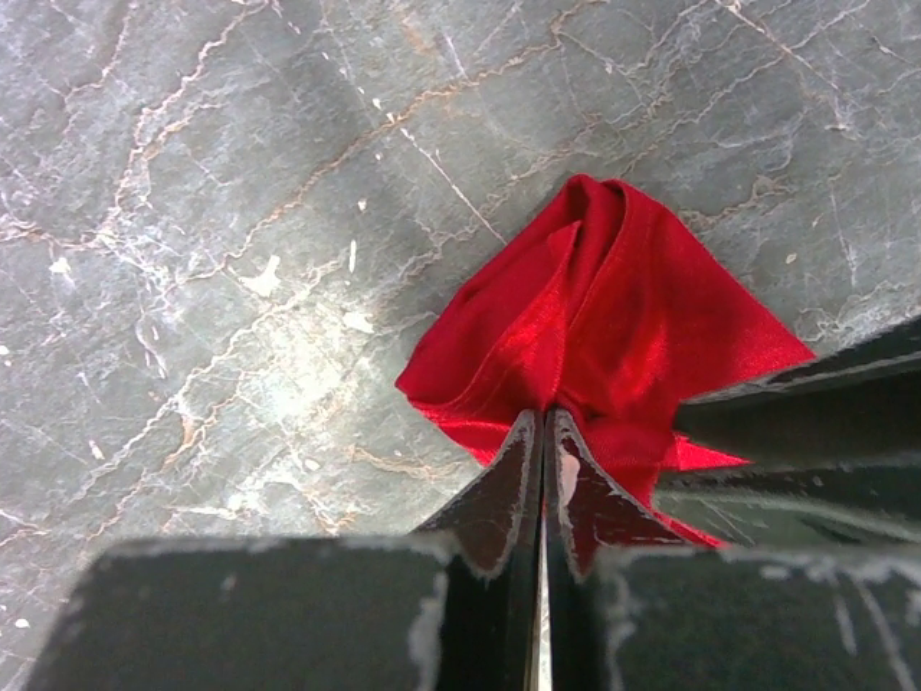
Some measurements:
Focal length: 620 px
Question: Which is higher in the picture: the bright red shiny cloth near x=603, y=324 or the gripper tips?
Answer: the bright red shiny cloth near x=603, y=324

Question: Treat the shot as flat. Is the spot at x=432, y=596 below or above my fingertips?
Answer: below

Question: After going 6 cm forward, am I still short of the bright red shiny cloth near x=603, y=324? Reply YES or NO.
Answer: NO

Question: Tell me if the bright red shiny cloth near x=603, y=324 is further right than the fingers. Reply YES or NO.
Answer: YES

